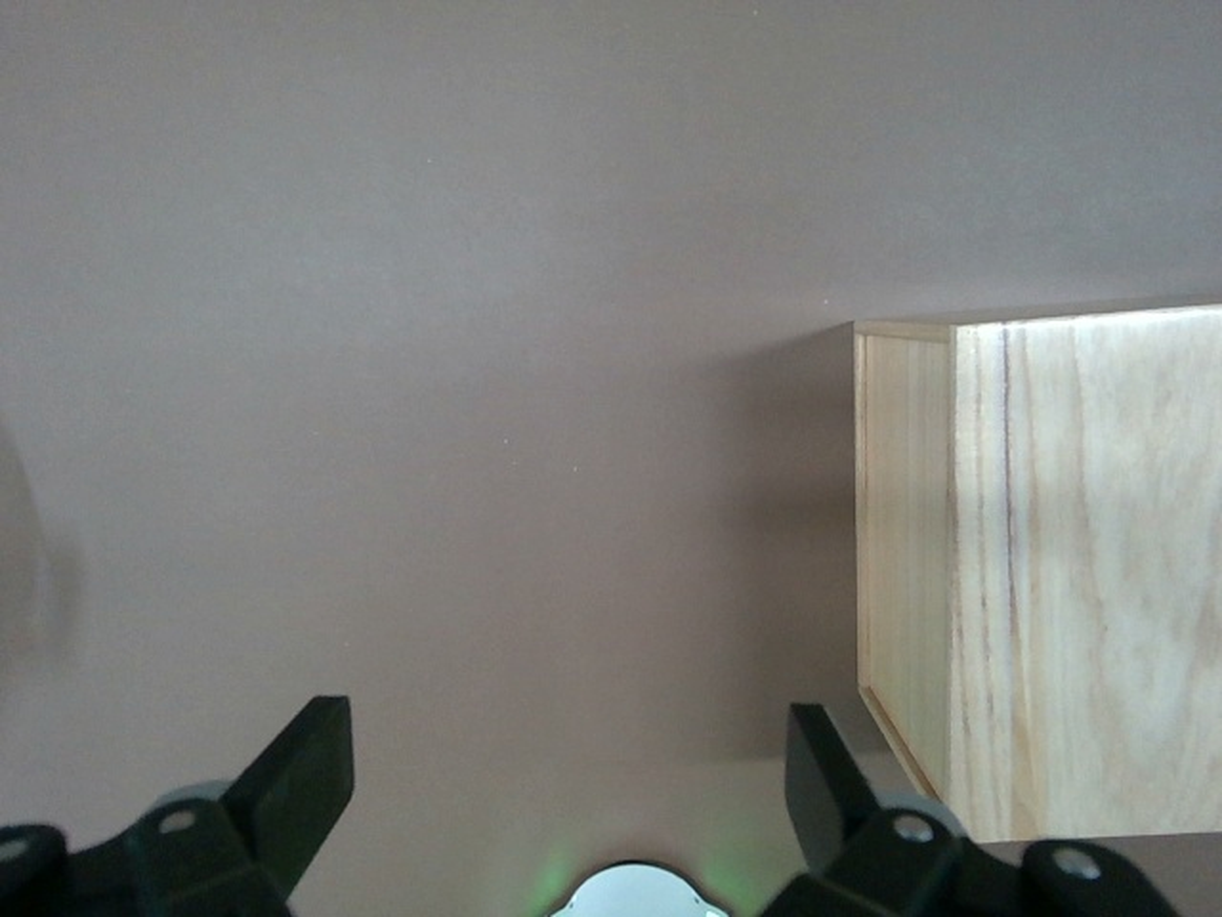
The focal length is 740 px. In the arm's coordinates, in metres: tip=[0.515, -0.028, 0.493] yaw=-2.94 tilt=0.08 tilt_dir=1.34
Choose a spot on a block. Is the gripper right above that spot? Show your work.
Block: at (1041, 449)
Going straight down, the gripper lands at: (624, 446)
Offset right in the image ≈ 0.254 m
Offset up in the image ≈ 0.023 m
Image right, in the arm's axes = (cos(yaw), sin(yaw)) = (cos(-2.94), sin(-2.94)) = (-0.980, -0.200)
Image up, in the arm's axes = (-sin(yaw), cos(yaw)) = (0.200, -0.980)
Move = offset right × image right + offset up × image up = 0.254 × (-0.980, -0.200) + 0.023 × (0.200, -0.980) = (-0.244, -0.073) m
Target = tip + move = (0.515, -0.028) + (-0.244, -0.073) = (0.271, -0.101) m
Distance to move = √((-0.244)² + (-0.073)²) = 0.255 m
Lined up (within 0.02 m)? 0.255 ≥ 0.02, so no
